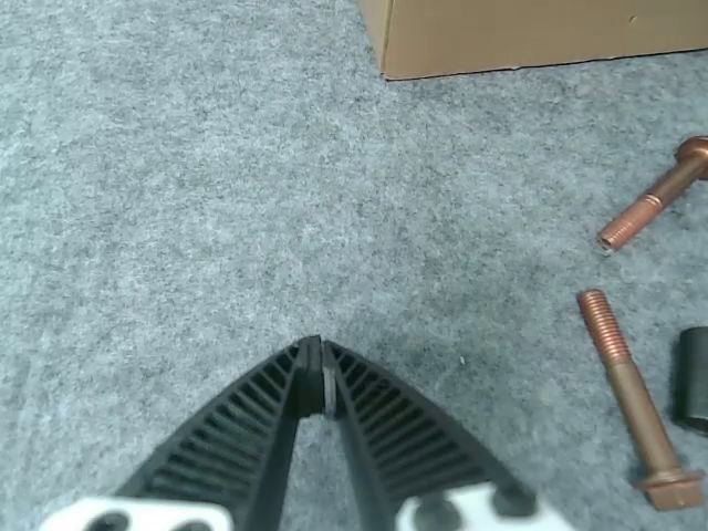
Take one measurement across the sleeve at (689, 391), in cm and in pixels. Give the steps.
Real size: about 3.4 cm
Edges: (689, 329), (689, 426)
Size in pixels = 426 - 329 = 97 px
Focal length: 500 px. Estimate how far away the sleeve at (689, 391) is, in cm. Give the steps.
Distance from the camera = focal length * real size / size in pixels = 500 * 3.4 / 97 = 17.5 cm
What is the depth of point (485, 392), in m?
0.175
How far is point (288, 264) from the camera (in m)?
0.193
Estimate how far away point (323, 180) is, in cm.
21.2
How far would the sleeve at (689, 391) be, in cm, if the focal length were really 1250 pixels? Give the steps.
Distance from the camera = focal length * real size / size in pixels = 1250 * 3.4 / 97 = 43.8 cm
